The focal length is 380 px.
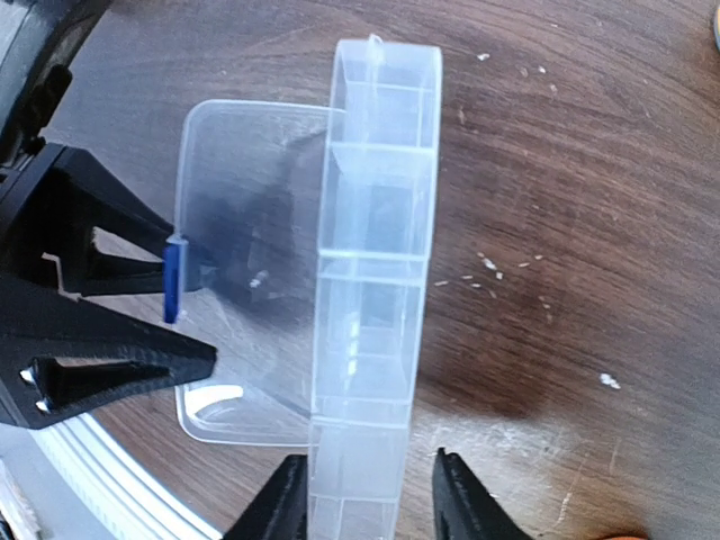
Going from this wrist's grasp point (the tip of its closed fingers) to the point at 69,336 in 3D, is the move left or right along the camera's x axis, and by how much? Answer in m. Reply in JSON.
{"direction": "left", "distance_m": 0.082}

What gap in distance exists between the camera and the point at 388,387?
88mm

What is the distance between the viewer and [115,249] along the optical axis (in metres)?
0.19

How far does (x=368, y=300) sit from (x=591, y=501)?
4.97 inches

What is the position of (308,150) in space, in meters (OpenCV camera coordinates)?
(-0.022, -0.045, 0.143)

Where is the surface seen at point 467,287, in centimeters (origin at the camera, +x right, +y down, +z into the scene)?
(3.5, 0.7, 12.8)

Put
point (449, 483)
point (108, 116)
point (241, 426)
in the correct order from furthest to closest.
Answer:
point (108, 116) → point (241, 426) → point (449, 483)

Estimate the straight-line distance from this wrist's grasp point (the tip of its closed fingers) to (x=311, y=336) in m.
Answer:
0.07

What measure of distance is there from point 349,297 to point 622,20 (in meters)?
0.14

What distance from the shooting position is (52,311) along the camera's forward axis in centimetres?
8.0

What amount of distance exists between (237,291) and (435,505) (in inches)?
4.54

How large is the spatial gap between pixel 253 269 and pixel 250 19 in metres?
0.12

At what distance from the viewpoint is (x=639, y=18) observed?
0.10m

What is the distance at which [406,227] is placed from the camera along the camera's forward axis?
87mm

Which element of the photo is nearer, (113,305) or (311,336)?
(311,336)

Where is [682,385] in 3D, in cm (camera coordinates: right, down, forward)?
(11.6, 4.3, 10.2)

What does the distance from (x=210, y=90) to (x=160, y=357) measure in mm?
126

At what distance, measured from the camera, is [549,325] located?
4.68 inches

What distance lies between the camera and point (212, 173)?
0.15 metres

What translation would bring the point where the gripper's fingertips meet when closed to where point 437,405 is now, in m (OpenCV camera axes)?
(0.025, -0.003, 0.042)

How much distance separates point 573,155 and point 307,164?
98 mm

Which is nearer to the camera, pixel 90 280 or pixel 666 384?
pixel 666 384

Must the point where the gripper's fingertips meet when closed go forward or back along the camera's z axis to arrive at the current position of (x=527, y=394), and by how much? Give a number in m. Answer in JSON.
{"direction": "forward", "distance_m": 0.030}

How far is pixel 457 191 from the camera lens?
5.00 inches

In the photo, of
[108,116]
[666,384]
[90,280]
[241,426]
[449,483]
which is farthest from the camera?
[108,116]

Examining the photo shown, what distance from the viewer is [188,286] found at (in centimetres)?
14.4
